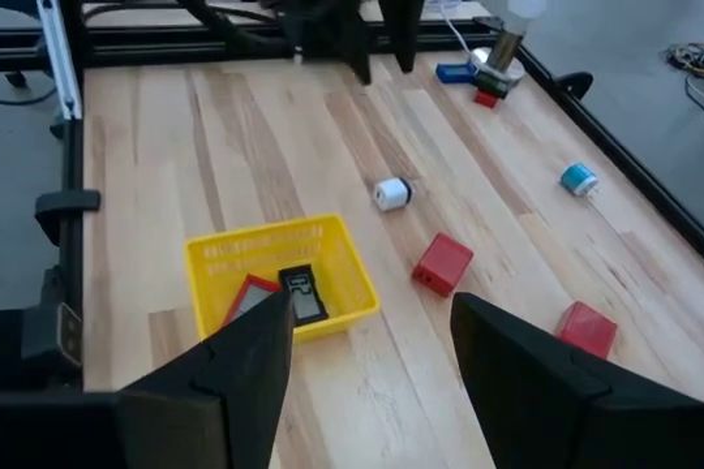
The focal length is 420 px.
How big is the sideways gap from the hand to the small black rectangle @ [297, 280], and which way? A rough figure will do.
Around 48 millimeters left.

Robot self-check: advance 120 millimeters in gripper direction; still short of the small black rectangle @ [297, 280]?
Yes

Left/right offset of the yellow basket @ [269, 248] with respect to the end effector? A rough figure will do.
Roughly 77 millimeters left.

depth of the yellow basket
A rough figure will do.
Somewhere near 420 millimeters.

